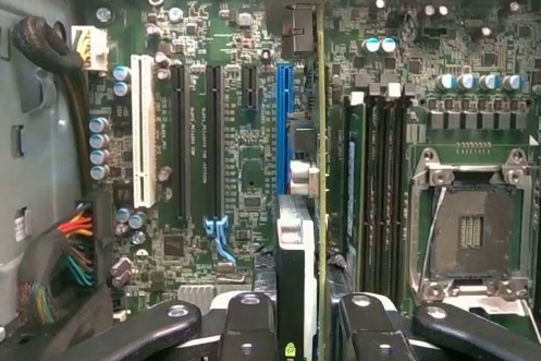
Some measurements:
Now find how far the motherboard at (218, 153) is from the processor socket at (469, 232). 0.162 metres.
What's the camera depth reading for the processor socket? 0.264 metres.
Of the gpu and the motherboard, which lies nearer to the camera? The gpu.
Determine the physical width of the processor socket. 0.078 metres.
